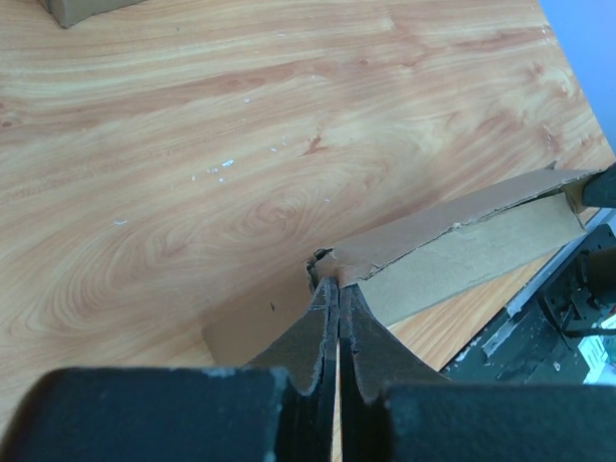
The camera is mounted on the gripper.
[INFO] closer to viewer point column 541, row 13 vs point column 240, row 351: Point column 240, row 351
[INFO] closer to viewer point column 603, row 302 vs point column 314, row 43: Point column 314, row 43
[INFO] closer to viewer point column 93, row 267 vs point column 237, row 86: Point column 93, row 267
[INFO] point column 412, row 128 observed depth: 0.399 meters
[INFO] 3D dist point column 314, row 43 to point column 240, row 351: 0.259 meters
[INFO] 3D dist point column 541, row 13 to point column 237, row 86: 0.536 meters
